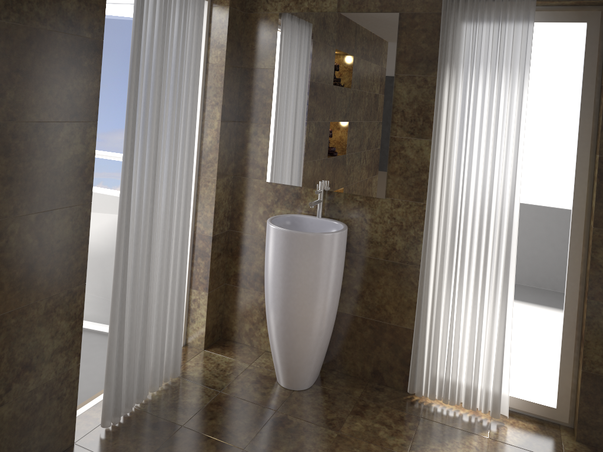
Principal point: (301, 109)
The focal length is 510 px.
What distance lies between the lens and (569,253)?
8.71 ft

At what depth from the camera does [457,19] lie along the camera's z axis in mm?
2796

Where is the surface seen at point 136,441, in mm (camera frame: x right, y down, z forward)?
(-742, 1499, 2295)

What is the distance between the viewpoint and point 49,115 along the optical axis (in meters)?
2.00

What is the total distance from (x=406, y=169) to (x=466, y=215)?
40 centimetres

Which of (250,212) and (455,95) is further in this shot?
(250,212)

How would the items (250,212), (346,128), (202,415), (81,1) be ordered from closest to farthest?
(81,1), (202,415), (346,128), (250,212)

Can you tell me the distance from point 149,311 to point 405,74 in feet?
6.10

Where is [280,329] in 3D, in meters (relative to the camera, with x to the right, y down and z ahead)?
(-0.12, 1.19, 2.74)

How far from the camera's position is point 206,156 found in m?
3.19

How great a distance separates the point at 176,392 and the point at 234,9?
2.20 meters

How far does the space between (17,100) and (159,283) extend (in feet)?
4.11

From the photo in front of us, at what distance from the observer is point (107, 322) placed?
3.33 metres

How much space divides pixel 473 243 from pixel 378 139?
0.76 m

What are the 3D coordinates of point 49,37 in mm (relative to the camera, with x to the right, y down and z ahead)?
(-981, -279, 1980)

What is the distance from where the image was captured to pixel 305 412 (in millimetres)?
2605

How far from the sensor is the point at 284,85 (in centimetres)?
320

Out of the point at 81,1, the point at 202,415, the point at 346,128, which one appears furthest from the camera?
the point at 346,128

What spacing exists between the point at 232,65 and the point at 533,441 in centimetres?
259

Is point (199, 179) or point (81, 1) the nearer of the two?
point (81, 1)

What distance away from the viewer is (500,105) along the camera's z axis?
2.70 metres

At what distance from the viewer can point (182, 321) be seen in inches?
111
